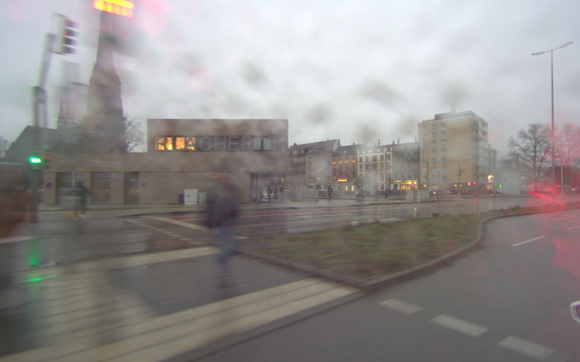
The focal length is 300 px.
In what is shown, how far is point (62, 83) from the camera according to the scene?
5235 mm

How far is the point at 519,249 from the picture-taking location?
289 inches

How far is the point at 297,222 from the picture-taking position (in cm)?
838

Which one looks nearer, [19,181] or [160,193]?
[19,181]

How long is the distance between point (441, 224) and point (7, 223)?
38.5ft

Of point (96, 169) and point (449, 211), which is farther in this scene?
point (96, 169)

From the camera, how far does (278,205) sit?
77.3ft

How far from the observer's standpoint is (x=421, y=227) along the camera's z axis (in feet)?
33.9

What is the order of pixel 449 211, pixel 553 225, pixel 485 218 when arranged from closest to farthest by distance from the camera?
1. pixel 553 225
2. pixel 485 218
3. pixel 449 211

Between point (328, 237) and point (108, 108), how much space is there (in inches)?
247

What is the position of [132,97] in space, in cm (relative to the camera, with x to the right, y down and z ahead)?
(-152, -77, 293)

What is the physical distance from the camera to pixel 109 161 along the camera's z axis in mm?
27623

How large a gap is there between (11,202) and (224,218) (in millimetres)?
2563

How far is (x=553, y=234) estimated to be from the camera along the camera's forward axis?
9.44m

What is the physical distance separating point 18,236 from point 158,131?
2607 cm

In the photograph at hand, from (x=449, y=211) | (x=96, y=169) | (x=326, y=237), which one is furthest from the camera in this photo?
(x=96, y=169)

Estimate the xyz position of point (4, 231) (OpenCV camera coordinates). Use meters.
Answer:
(-3.39, 0.58, 3.61)

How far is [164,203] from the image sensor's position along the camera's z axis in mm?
27800

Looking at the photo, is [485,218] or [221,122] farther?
[221,122]

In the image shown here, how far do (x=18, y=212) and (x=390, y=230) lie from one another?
8.86 metres

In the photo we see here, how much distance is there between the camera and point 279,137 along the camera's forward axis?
2848 cm

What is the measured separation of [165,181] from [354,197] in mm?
21219

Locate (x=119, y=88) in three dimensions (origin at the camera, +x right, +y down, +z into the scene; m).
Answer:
(-1.63, -0.85, 2.92)
